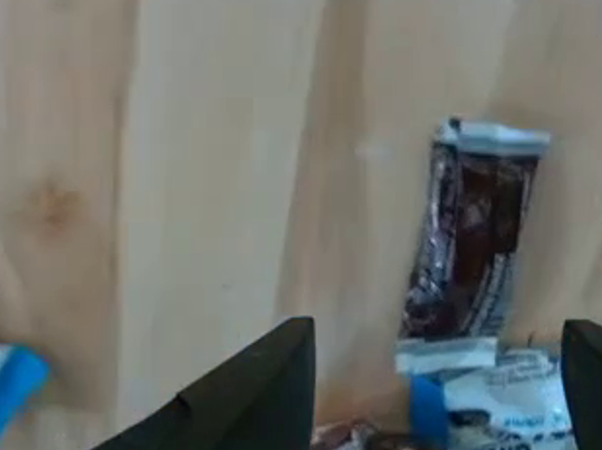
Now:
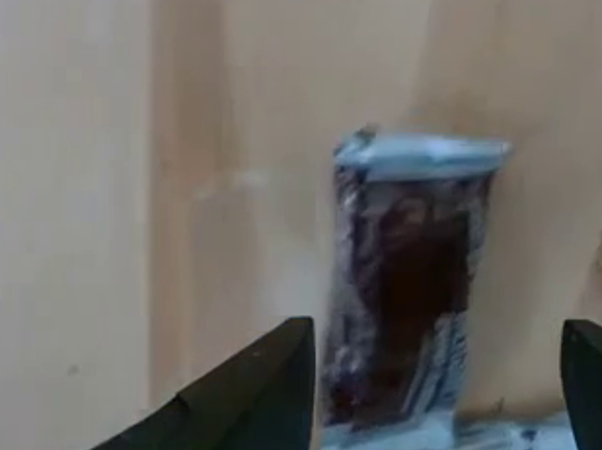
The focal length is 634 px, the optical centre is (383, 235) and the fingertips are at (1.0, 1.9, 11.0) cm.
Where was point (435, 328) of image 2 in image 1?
[493, 262]
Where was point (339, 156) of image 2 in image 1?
[437, 135]
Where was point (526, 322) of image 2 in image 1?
[558, 267]
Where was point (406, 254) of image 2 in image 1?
[475, 208]
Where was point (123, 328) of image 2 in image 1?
[264, 256]
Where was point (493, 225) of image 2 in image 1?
[538, 192]
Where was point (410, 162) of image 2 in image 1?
[485, 143]
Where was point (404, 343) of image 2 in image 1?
[469, 273]
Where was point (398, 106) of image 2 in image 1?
[478, 101]
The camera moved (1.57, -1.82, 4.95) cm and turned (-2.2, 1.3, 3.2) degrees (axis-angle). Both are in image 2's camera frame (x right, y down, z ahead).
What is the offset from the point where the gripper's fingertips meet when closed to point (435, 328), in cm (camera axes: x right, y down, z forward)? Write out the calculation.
Same point in image 1: (493, 262)
Lens distortion: small
With the camera's turn undone = (493, 262) rotated by (2.2, -1.3, -3.2) degrees = (479, 232)
Shift in y = 232 - 328 = -96 px
Pixels from centre = 232 - 235 = -3 px
Depth = (focal length * move down - pixels from centre * move ahead) / shift = (634 * (-1.82) - (-3) * 4.95) / (-96) = (-1153.88 - (-14.85)) / (-96) = -1139.03 / (-96) = 11.9 cm
Right of the camera = (x - centre x) * depth / focal length = (435 - 383) * 11.9 / 634 = 1.0 cm
Down from the camera = (y - centre y) * depth / focal length = (328 - 235) * 11.9 / 634 = 1.7 cm
From the fingertips = (right, down, depth) - fingertips = (1.0, 1.7, 11.9) - (1.0, 1.9, 11.0) = (0.0, -0.2, 0.9) cm
Between the fingers? maybe
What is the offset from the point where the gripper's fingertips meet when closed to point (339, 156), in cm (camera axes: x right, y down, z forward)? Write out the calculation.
Same point in image 1: (437, 135)
Lens distortion: small
With the camera's turn undone = (437, 135) rotated by (2.2, -1.3, -3.2) degrees = (416, 108)
Shift in x = 416 - 339 = 77 px
Pixels from centre = 416 - 383 = 33 px
Depth = (focal length * move right - pixels from centre * move ahead) / shift = (634 * 1.57 - 33 * 4.95) / 77 = (995.38 - 163.35) / 77 = 832.03 / 77 = 10.8 cm
Right of the camera = (x - centre x) * depth / focal length = (339 - 383) * 10.8 / 634 = -0.7 cm
Down from the camera = (y - centre y) * depth / focal length = (156 - 235) * 10.8 / 634 = -1.3 cm
From the fingertips = (right, down, depth) - fingertips = (-0.7, -1.3, 10.8) - (1.0, 1.9, 11.0) = (-1.7, -3.2, -0.2) cm
Between the fingers? no
